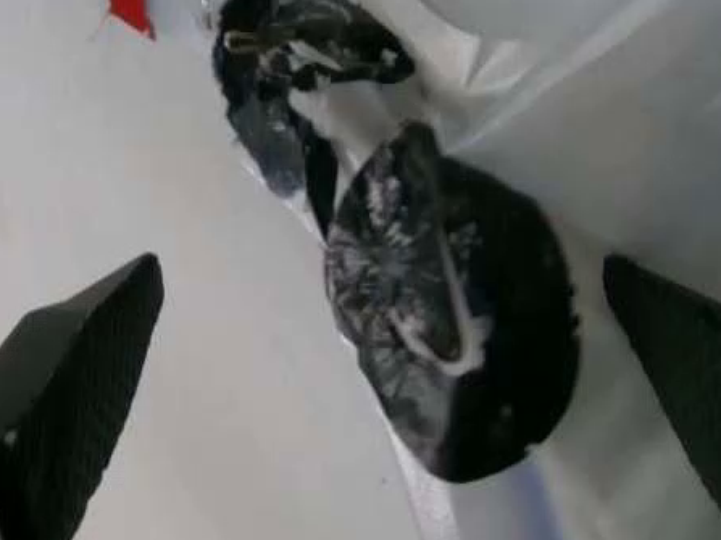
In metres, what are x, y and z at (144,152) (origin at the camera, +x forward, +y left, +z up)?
(0.239, 0.101, 0.041)

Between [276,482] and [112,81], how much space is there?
180 mm

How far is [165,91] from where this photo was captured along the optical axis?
212 millimetres

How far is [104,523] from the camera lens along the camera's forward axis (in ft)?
1.858

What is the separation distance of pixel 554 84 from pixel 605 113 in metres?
0.011

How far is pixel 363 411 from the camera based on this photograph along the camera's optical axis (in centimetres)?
22.2

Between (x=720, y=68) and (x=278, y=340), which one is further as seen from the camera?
(x=278, y=340)

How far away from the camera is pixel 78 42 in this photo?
9.19 inches

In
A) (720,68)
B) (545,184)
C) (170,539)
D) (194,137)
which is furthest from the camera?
(170,539)

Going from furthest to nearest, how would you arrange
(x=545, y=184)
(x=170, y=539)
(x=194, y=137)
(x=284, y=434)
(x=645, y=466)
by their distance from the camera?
(x=170, y=539) > (x=284, y=434) > (x=194, y=137) > (x=645, y=466) > (x=545, y=184)

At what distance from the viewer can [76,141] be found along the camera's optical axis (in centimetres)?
27.0

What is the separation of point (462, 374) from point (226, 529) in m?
0.314

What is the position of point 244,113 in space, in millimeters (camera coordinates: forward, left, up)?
(140, 31, 32)

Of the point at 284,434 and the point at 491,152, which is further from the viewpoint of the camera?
the point at 284,434

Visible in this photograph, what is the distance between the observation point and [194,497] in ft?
1.255

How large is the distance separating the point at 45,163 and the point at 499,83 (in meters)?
0.283

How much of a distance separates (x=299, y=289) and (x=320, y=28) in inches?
3.92

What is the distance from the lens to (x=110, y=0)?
203 mm

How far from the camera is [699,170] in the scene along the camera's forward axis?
0.334 feet

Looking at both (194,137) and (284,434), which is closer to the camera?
(194,137)

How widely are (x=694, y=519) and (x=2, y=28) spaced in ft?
1.121

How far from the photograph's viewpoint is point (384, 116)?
13.0cm

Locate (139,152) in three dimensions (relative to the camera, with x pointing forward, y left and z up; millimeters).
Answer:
(241, 104, 42)
